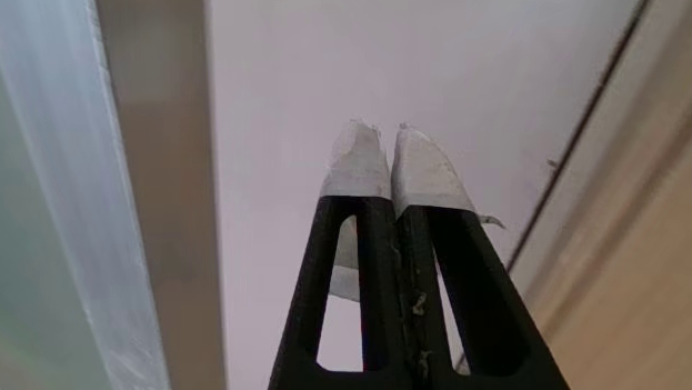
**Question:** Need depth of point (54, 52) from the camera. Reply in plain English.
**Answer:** 3.7 inches or so.

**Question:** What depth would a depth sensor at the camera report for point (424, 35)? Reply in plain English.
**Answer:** Somewhere near 14.8 inches.

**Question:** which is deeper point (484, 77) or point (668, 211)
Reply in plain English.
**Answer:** My answer is point (484, 77).

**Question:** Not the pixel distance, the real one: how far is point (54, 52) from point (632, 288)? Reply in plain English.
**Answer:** ~6.9 inches

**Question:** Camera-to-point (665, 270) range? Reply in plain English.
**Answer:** It's 7.9 inches away.

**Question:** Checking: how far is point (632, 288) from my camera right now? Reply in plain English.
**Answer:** Somewhere near 8.3 inches.

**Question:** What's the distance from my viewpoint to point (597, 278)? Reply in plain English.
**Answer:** I'd say 8.5 inches.

